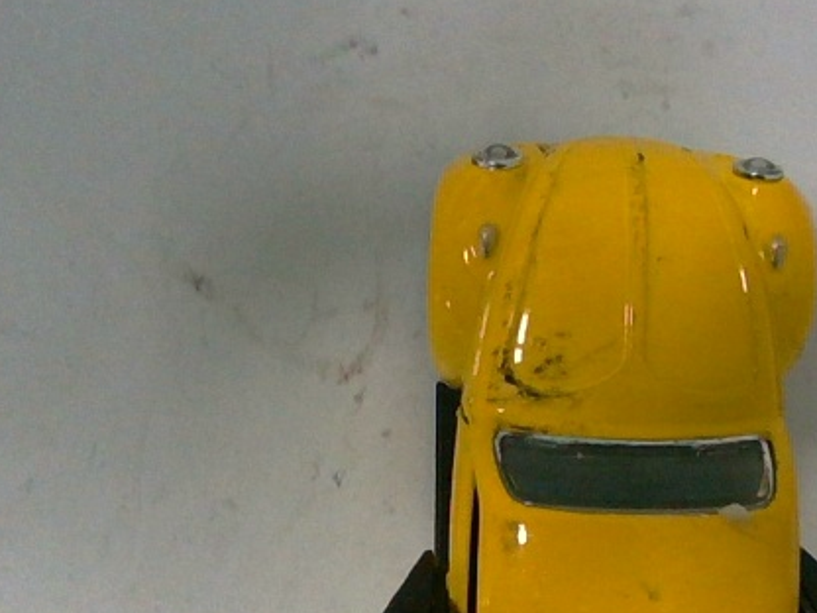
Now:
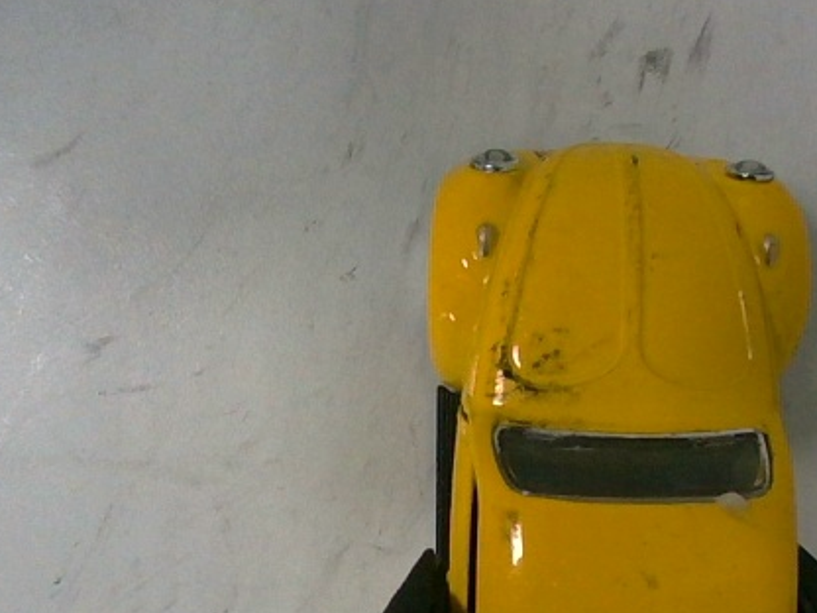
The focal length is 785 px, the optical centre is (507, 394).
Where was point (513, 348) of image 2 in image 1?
moved
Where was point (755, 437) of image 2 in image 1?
moved
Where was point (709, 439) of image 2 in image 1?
moved
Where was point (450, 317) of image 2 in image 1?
moved
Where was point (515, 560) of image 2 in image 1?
moved
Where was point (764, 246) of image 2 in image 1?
moved
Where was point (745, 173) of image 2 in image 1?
moved
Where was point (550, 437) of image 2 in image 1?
moved
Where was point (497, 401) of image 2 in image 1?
moved
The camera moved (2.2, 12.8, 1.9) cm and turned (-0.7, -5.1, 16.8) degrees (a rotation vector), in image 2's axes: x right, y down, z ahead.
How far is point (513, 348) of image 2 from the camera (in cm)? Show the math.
Match in image 1: it moved, so can't triangulate
Estimated depth ≈ 8.4 cm
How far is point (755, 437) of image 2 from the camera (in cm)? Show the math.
Match in image 1: it moved, so can't triangulate
Estimated depth ≈ 8.4 cm
